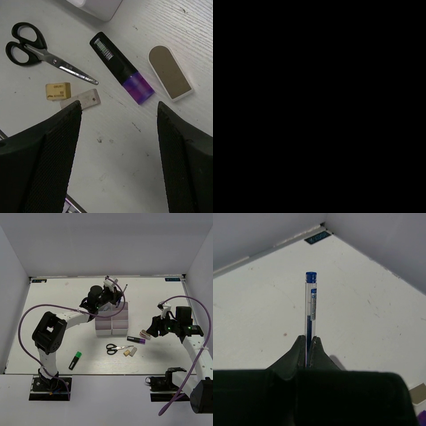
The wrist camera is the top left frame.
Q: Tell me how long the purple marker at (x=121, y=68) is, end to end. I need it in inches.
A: 4.1
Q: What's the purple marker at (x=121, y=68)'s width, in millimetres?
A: 26
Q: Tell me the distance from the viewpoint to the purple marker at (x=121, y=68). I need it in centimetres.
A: 27.1
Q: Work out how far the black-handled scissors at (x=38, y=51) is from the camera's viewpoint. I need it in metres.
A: 0.320
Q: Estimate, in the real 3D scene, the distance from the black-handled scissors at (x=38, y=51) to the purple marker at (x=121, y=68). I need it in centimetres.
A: 13.5
